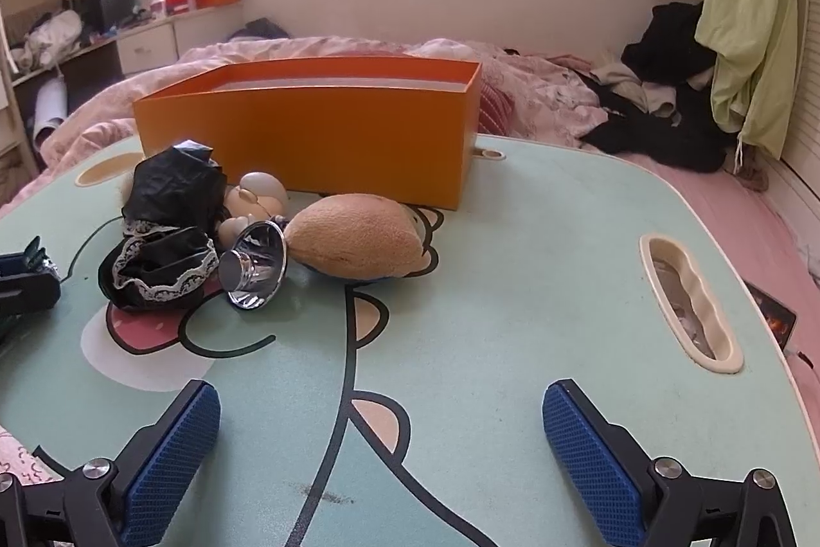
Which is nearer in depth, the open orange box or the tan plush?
tan plush

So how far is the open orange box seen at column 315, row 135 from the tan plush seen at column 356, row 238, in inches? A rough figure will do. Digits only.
4

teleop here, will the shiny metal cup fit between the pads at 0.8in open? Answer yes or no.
no

